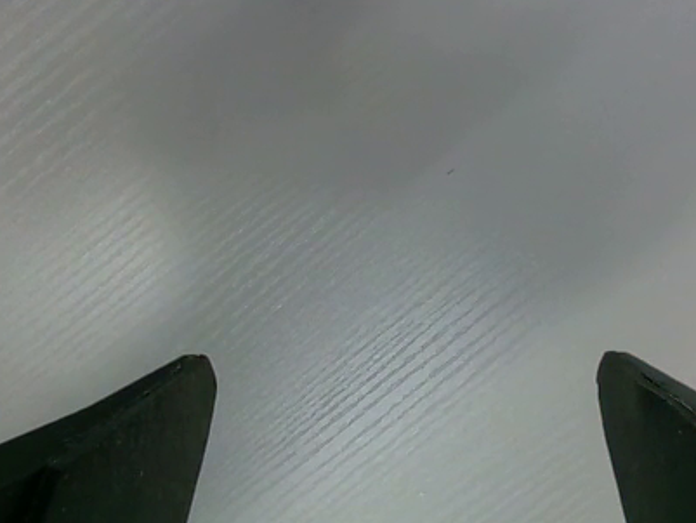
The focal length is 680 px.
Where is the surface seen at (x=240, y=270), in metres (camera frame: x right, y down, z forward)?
(-0.033, 0.003, 0.213)

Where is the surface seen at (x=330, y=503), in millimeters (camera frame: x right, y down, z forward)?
(-6, 86, 240)

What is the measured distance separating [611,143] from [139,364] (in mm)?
166

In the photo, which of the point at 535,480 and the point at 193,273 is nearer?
the point at 193,273

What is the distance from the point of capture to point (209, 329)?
21.7 centimetres

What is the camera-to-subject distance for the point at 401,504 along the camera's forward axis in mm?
243

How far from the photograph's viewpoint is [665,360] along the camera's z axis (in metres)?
0.237

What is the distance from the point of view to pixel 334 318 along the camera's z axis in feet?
0.723

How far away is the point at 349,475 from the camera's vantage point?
237 millimetres

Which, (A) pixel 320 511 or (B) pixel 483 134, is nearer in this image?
(B) pixel 483 134

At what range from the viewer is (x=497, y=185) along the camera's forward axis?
0.213 m

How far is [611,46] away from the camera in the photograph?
205 millimetres

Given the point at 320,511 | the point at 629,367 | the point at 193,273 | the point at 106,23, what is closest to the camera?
the point at 629,367

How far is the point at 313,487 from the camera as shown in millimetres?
237

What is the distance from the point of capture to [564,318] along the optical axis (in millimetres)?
228

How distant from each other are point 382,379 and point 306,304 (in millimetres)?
37

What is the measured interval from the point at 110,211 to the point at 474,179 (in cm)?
11.0

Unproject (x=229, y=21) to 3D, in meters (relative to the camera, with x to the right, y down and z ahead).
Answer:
(-0.032, -0.067, 0.193)

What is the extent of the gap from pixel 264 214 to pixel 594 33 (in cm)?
11.5

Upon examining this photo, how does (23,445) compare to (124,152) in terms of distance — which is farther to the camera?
(124,152)

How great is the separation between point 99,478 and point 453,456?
0.163 m

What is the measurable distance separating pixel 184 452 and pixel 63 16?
0.125m

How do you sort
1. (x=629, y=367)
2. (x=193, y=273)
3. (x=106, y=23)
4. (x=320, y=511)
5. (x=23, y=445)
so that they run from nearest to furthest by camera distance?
1. (x=23, y=445)
2. (x=629, y=367)
3. (x=106, y=23)
4. (x=193, y=273)
5. (x=320, y=511)
